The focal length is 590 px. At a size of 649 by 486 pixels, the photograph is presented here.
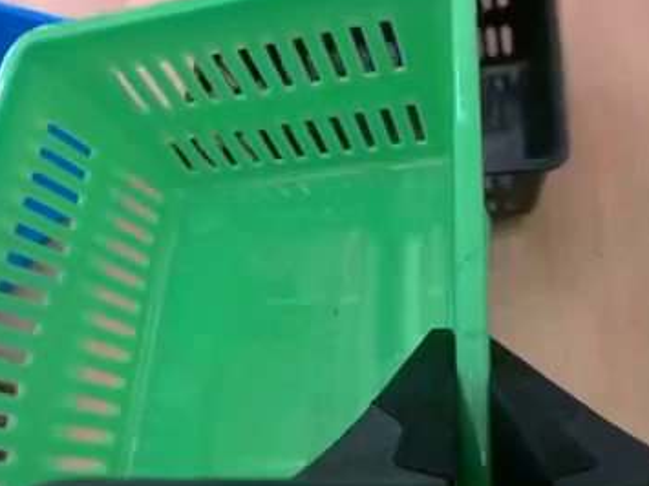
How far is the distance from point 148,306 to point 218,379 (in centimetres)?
3.2

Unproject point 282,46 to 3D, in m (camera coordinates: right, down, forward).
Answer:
(-0.010, -0.047, 0.145)

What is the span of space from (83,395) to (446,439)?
0.12 metres

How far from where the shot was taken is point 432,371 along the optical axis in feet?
0.28

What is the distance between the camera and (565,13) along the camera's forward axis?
0.949 ft

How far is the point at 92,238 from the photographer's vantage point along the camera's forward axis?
168 millimetres

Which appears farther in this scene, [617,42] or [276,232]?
[617,42]

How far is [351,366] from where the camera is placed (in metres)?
0.15

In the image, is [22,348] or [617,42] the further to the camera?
[617,42]

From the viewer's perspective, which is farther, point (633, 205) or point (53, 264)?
point (633, 205)

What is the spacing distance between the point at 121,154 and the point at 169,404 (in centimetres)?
7.1

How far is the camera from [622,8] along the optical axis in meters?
0.28

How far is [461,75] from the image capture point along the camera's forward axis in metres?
0.11

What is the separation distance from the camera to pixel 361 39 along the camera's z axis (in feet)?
0.47

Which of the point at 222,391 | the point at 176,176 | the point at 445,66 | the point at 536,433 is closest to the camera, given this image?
the point at 536,433

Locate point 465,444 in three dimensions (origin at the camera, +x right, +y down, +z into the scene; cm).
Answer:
(1.9, 2.8, 7.9)

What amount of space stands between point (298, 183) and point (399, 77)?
0.05 meters

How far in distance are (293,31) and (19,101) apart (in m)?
0.07

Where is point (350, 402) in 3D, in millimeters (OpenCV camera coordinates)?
(7, 40, 148)

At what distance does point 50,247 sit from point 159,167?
4.1 cm

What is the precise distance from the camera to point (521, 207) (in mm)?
231

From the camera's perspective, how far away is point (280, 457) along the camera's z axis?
0.491 ft

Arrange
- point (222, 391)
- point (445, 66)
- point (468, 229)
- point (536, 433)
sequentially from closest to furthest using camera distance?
point (536, 433), point (468, 229), point (445, 66), point (222, 391)
